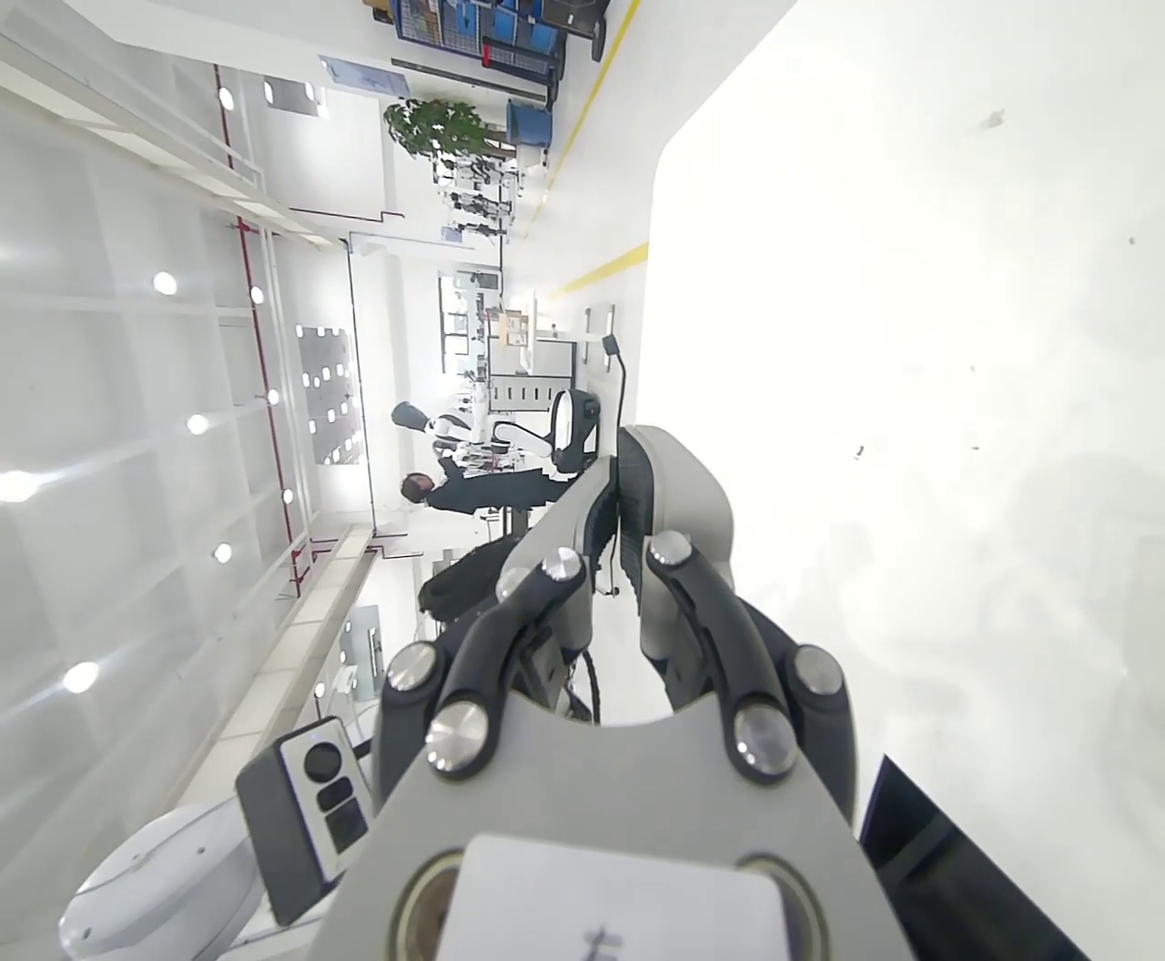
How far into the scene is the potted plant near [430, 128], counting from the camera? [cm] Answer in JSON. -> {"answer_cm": 428.3}
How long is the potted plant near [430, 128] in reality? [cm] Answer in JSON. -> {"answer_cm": 104.4}
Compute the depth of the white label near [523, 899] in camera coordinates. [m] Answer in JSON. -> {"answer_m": 0.043}
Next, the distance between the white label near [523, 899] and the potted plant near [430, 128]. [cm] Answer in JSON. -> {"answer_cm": 579.9}
